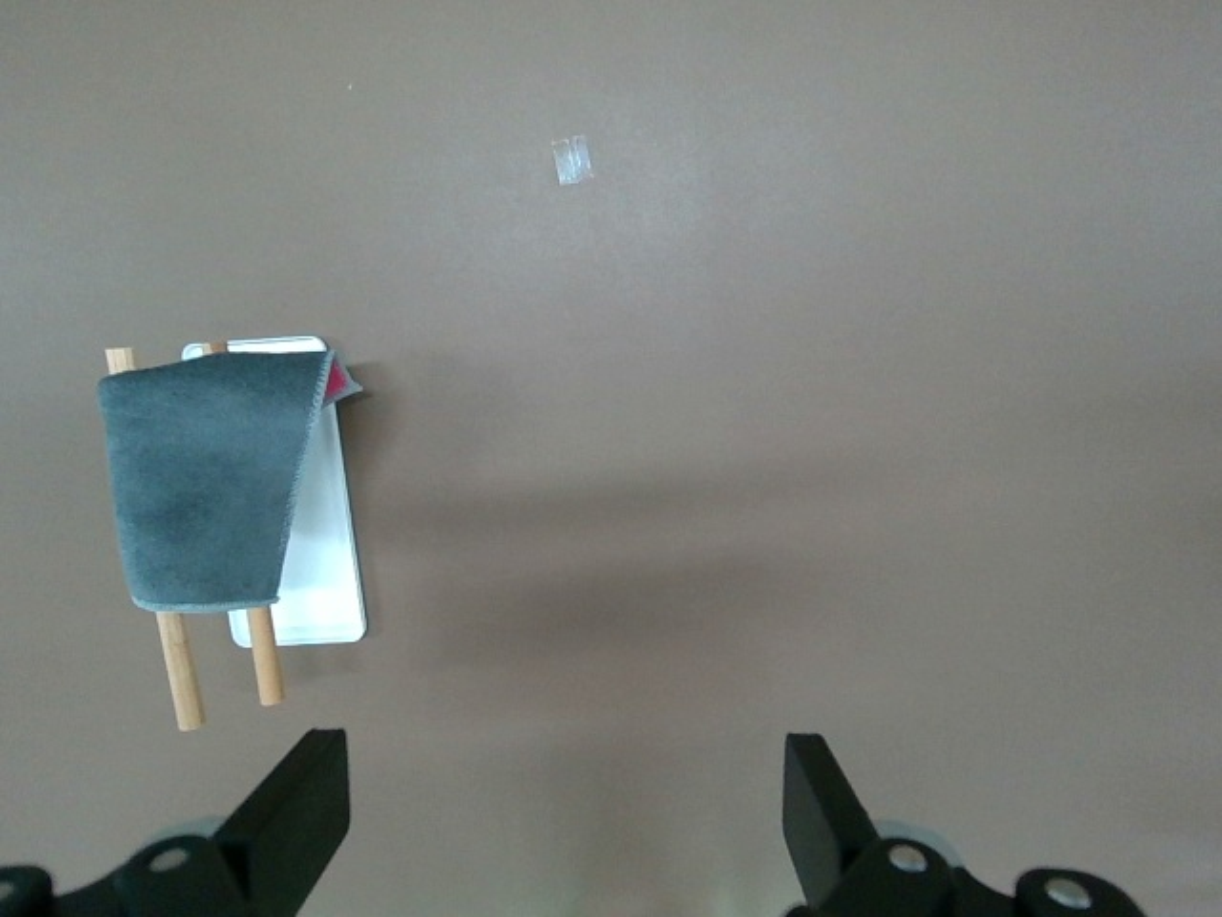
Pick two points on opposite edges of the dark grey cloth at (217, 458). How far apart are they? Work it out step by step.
Actual size: about 15.5 cm
Opposite edges: (216, 356), (220, 610)
Apparent size = sqrt((220 - 216)^2 + (610 - 356)^2) = 254 px
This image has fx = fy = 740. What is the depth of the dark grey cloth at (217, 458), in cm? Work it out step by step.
Depth = focal length * actual size / apparent size = 740 * 15.5 / 254 = 45.2 cm
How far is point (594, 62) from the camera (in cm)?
50.1
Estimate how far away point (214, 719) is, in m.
0.604
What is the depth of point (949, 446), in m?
0.551
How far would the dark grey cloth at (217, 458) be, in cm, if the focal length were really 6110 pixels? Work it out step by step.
Depth = focal length * actual size / apparent size = 6110 * 15.5 / 254 = 372.9 cm
